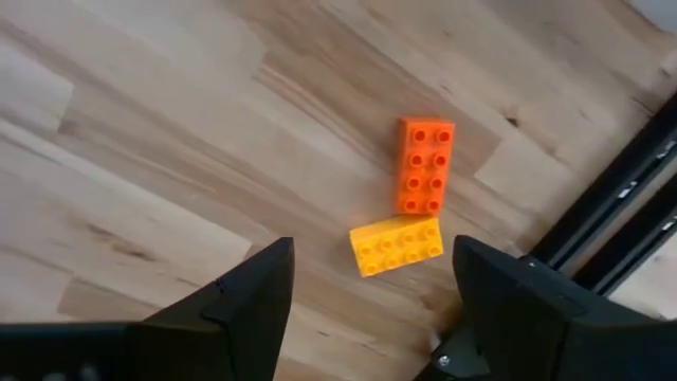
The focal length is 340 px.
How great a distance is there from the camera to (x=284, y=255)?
0.296ft

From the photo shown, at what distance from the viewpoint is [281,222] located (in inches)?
10.11

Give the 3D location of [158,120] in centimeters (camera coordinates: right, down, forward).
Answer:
(-12.1, -4.7, 22.2)

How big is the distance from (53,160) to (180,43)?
117 millimetres

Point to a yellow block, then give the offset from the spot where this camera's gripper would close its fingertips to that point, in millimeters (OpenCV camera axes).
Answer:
(397, 243), offset (28, 19, 139)

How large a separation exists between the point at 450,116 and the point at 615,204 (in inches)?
5.77

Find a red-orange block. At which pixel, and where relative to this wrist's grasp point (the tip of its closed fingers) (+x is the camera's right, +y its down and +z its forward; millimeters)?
[425, 163], offset (44, -37, 120)

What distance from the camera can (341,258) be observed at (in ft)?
0.895

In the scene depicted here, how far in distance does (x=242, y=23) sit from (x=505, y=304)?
20.6 cm

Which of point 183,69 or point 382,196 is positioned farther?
point 382,196

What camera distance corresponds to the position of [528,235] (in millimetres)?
282

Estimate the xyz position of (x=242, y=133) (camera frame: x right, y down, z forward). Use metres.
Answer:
(-0.068, -0.039, 0.230)

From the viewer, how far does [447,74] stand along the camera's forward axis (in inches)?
9.03

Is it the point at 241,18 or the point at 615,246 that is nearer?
the point at 241,18

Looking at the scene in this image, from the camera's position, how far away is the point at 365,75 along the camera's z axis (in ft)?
0.738

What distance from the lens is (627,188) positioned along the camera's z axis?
0.253 metres

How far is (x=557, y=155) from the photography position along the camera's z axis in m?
0.258

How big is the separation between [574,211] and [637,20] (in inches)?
5.43
